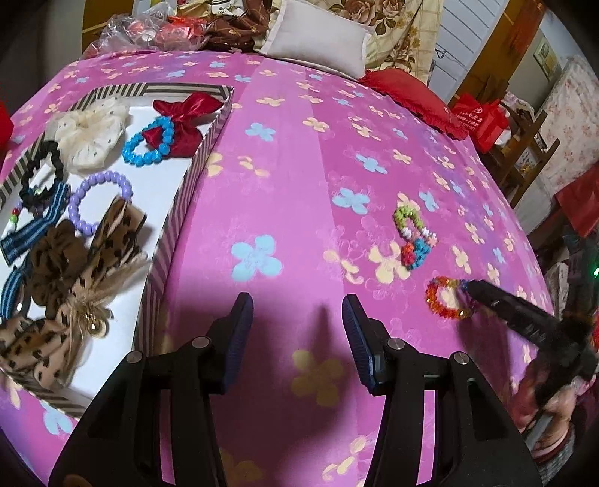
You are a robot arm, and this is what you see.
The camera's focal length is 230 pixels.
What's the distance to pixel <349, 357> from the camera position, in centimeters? 14.0 cm
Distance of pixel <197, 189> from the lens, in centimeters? 17.5 cm
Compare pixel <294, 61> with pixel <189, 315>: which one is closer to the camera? Pixel <189, 315>
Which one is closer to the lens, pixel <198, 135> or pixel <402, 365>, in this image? Pixel <402, 365>
